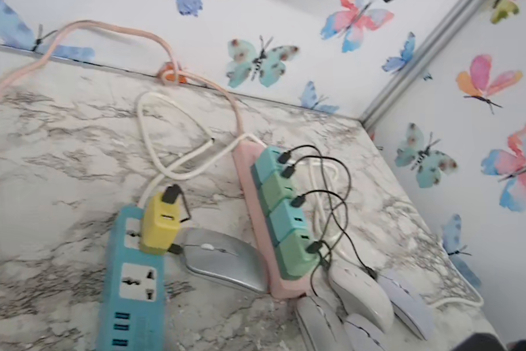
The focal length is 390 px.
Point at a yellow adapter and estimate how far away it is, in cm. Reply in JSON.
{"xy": [162, 209], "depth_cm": 36.4}
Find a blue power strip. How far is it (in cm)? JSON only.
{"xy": [132, 310], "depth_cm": 33.9}
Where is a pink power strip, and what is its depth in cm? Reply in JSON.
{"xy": [285, 289], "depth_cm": 45.3}
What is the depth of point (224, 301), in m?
0.43
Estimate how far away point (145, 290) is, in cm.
35.7
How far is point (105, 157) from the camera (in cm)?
46.3
